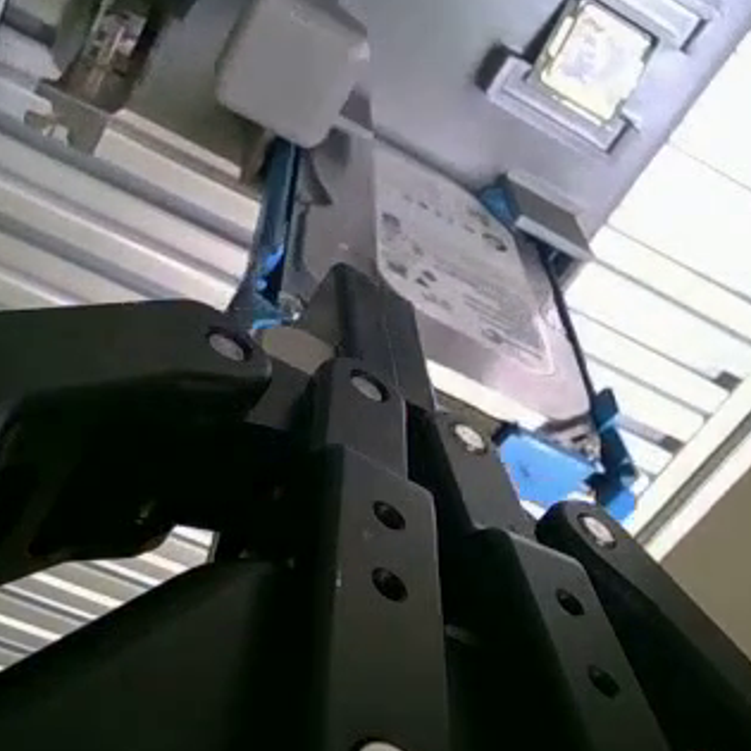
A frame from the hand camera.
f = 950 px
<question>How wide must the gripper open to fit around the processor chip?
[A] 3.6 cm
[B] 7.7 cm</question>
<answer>[A] 3.6 cm</answer>
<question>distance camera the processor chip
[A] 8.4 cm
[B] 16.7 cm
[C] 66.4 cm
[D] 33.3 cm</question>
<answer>[D] 33.3 cm</answer>
